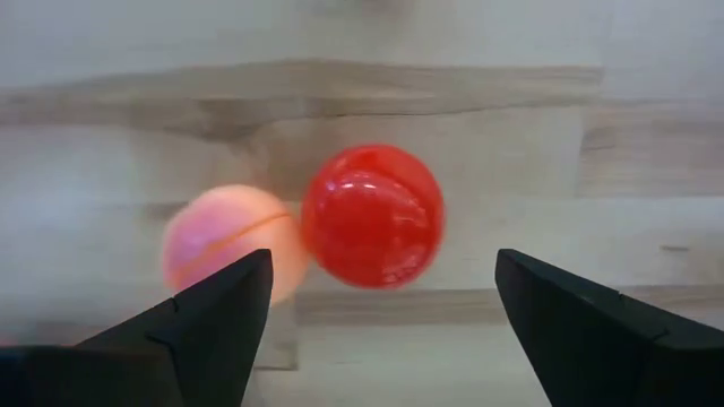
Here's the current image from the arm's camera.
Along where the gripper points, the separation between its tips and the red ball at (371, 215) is 0.019 meters.
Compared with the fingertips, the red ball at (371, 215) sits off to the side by 0.007 meters to the left.
